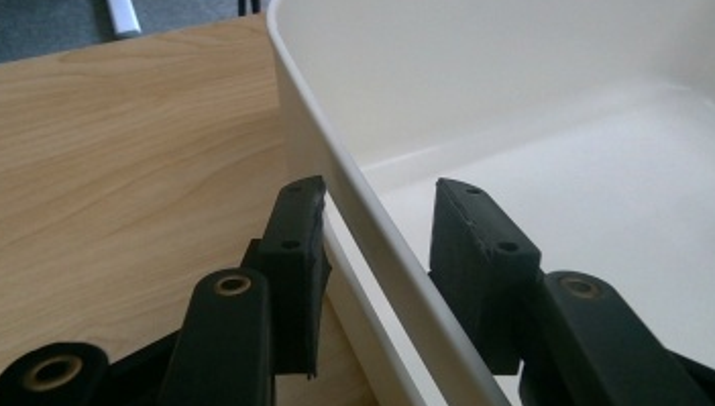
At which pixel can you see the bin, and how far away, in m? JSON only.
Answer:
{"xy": [335, 176], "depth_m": 0.096}

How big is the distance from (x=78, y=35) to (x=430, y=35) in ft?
4.689

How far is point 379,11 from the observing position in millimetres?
165

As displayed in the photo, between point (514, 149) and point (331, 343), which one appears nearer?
point (331, 343)

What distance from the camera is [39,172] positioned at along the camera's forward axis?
0.658 feet

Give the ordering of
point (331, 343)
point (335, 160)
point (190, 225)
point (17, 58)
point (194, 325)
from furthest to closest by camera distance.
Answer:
point (17, 58), point (190, 225), point (331, 343), point (335, 160), point (194, 325)

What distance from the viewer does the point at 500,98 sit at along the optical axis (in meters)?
0.230

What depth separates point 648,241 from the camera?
0.205 meters

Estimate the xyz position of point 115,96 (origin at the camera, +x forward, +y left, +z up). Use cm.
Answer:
(23.7, 13.4, 5.8)

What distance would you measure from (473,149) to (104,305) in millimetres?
182

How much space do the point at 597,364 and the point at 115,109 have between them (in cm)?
24.7

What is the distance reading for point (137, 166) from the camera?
0.208 m

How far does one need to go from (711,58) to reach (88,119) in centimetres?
35.0

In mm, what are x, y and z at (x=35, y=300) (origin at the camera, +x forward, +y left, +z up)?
(163, 124, -38)

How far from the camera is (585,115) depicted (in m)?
0.256

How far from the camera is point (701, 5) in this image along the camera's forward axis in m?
0.250

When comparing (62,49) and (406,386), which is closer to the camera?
(406,386)

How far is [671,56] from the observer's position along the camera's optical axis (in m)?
0.270
